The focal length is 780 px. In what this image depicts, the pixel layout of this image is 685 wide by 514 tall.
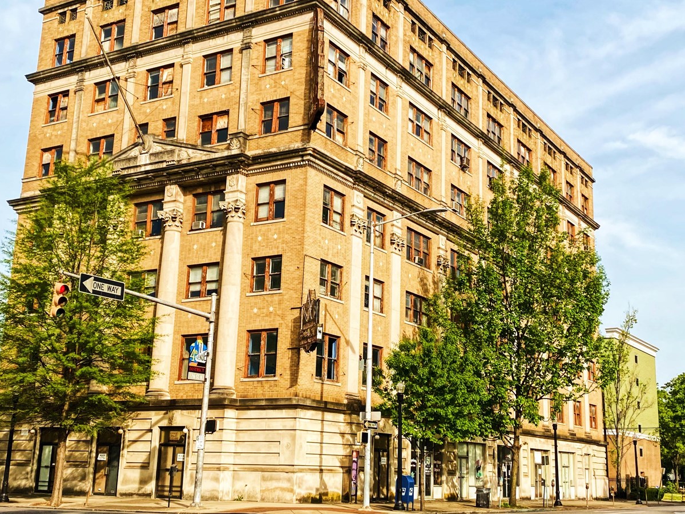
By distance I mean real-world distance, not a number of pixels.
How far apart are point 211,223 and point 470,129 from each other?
23.1 m

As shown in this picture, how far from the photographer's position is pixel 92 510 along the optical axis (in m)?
27.7

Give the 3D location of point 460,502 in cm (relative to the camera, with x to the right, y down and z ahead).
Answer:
(691, 1433, 4528)

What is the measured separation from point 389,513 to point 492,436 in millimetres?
17902

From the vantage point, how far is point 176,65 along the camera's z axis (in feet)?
148

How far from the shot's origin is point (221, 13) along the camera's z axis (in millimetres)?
44544

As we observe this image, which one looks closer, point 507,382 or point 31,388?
point 31,388

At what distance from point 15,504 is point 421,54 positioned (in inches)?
1396

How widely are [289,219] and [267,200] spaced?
2.09 meters

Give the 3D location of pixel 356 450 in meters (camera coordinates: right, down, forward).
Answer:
(0.69, 9.38, 37.91)

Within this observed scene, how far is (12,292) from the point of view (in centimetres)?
3476

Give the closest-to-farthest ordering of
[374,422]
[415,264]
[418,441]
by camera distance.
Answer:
[374,422], [418,441], [415,264]

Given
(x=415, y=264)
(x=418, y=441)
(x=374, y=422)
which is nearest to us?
(x=374, y=422)

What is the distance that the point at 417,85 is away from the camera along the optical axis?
49687mm

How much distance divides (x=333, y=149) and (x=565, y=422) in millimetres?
36482

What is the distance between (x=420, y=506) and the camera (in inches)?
1398

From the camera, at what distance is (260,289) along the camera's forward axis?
38829 millimetres

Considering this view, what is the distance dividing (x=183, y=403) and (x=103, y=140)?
1768cm

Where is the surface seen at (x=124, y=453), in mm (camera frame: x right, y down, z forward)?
(-10986, 9881, 39838)

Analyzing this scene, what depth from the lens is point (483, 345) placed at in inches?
1699

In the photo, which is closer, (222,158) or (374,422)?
(374,422)

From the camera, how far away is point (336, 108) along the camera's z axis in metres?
41.6

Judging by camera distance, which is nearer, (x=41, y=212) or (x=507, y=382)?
(x=41, y=212)
